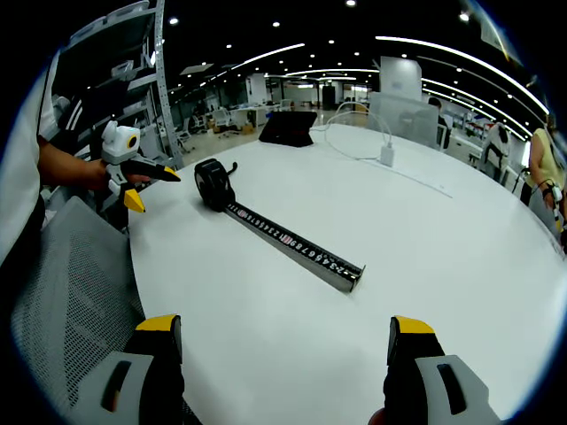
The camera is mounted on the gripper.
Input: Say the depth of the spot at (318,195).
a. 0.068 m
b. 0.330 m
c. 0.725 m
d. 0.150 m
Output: b.
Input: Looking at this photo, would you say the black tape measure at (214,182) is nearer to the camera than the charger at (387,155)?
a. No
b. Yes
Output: b.
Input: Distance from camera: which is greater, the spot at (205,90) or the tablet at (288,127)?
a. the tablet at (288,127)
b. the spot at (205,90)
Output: b.
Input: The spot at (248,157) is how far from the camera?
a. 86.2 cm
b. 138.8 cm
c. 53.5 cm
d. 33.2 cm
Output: c.
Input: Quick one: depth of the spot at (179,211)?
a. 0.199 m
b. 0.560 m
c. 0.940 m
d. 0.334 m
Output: d.
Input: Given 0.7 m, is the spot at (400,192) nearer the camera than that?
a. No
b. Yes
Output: b.
